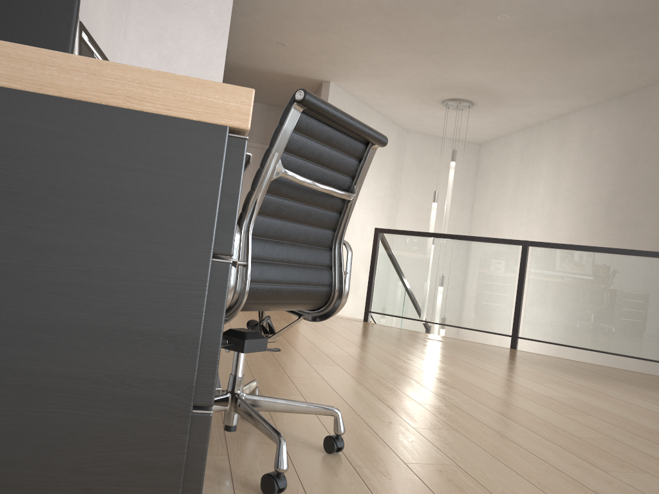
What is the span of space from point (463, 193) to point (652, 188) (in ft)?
11.8

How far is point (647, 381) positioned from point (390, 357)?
1.98 m

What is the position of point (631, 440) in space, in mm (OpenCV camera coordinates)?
(1261, 810, 2382)

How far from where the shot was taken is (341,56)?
590cm

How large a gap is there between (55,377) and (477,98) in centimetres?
675

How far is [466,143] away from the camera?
8.90 metres

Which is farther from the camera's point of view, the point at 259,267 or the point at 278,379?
the point at 278,379

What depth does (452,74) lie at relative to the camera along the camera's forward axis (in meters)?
6.02

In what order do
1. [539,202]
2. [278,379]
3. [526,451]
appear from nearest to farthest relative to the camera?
[526,451], [278,379], [539,202]

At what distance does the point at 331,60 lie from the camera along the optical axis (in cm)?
605

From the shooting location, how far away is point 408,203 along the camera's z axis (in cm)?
867

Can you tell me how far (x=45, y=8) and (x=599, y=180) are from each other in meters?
6.19

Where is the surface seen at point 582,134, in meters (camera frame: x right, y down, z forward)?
(2.90, -1.30, 6.54)

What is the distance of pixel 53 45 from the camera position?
1.01 meters

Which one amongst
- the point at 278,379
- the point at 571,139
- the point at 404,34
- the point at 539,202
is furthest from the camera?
the point at 539,202

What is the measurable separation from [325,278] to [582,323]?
12.9 ft

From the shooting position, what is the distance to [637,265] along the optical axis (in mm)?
4770

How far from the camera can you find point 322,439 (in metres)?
1.88

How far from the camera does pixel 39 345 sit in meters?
0.53

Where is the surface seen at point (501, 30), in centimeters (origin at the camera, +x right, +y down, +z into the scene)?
(145, -183, 481)

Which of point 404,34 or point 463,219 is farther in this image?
point 463,219

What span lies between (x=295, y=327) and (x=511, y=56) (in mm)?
3209

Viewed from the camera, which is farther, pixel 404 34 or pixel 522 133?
pixel 522 133
